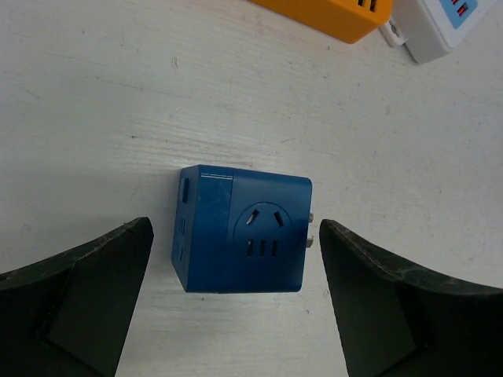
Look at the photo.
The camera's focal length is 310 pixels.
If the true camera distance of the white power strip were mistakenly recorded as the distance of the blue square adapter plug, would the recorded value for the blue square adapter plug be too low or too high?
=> Too high.
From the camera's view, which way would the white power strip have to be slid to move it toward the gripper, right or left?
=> Left.
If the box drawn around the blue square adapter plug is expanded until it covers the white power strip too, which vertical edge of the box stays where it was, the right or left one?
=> Left.
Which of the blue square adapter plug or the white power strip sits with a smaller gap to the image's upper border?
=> The white power strip.
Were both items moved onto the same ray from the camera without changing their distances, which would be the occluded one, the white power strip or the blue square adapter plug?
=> The white power strip.
